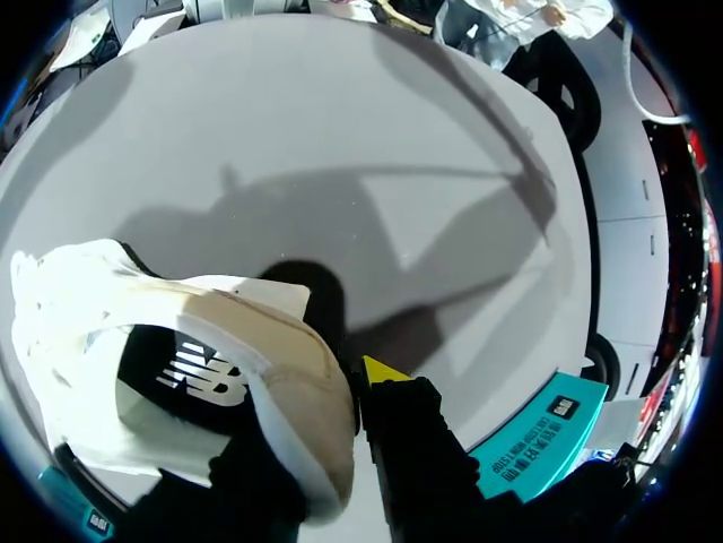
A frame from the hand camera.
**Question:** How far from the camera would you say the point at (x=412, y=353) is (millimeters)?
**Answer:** 203

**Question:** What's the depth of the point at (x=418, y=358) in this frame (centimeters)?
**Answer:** 20.5

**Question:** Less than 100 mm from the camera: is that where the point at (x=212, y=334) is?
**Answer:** Yep.

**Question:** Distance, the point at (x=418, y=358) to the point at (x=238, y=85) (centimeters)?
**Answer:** 30.0

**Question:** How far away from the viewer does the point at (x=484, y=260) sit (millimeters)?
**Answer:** 233

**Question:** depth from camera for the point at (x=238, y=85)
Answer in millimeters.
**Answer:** 147

